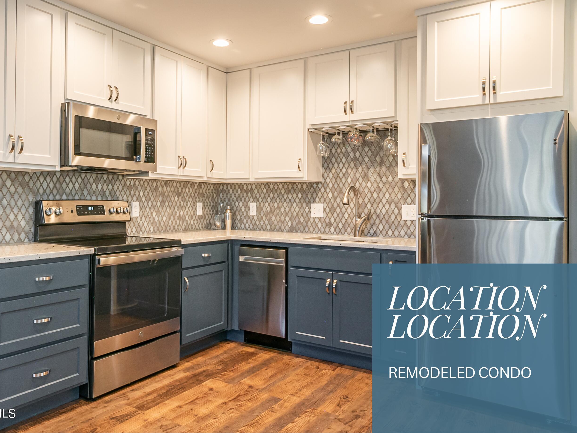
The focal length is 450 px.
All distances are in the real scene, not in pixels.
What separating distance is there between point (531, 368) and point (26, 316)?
2.52 meters

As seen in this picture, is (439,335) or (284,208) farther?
(284,208)

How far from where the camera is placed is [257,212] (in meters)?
4.17

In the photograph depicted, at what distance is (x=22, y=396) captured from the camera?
7.02 ft

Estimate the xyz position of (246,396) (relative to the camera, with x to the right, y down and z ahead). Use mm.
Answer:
(-244, 1034, 2590)

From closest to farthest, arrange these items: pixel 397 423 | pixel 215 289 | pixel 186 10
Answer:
pixel 397 423, pixel 186 10, pixel 215 289

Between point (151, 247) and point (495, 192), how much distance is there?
2004 millimetres

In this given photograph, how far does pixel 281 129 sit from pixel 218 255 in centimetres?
114

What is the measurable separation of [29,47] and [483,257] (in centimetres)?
273

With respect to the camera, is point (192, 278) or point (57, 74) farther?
point (192, 278)

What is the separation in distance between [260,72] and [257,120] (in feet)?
1.30

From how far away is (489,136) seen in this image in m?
2.41

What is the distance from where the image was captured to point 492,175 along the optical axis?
239 centimetres

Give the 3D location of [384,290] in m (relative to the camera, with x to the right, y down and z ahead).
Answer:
(0.61, 0.48, 2.92)

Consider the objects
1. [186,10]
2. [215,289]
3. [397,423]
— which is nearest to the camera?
[397,423]

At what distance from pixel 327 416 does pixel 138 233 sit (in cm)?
200

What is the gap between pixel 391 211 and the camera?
11.4 ft

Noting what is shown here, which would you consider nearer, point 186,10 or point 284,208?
point 186,10

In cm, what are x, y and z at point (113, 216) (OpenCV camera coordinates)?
(-126, 0, 320)

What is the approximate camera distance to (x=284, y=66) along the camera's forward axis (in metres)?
3.67

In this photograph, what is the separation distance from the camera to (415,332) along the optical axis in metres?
2.68

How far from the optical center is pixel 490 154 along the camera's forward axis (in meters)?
2.40

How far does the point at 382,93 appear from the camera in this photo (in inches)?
127
